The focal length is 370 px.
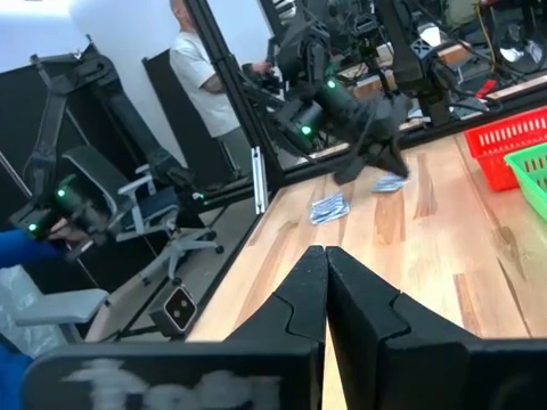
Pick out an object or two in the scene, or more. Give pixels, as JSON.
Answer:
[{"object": "person", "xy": [198, 74]}]

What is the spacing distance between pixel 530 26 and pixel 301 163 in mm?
3683

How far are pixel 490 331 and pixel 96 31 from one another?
13.113 feet

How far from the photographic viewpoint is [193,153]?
3730mm

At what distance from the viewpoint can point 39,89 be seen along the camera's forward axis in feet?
9.77

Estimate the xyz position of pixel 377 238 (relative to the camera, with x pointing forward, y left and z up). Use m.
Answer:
(0.479, -0.137, -0.044)

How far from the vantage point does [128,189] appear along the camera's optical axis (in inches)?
106.85

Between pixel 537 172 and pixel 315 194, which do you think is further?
pixel 315 194

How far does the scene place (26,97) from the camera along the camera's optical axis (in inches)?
113.17

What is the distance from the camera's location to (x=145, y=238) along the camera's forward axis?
3367 mm

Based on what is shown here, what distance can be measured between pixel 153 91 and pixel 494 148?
357.9cm

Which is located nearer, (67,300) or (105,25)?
(67,300)

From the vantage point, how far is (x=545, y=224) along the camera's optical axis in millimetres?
359

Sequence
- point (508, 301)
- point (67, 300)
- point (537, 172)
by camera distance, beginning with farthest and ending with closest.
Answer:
point (67, 300), point (537, 172), point (508, 301)

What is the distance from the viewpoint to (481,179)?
19.35 inches

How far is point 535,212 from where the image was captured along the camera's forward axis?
38.1cm

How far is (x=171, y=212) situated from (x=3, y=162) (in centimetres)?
109.6

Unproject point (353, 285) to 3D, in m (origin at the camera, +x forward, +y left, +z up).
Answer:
(0.078, -0.017, -0.017)
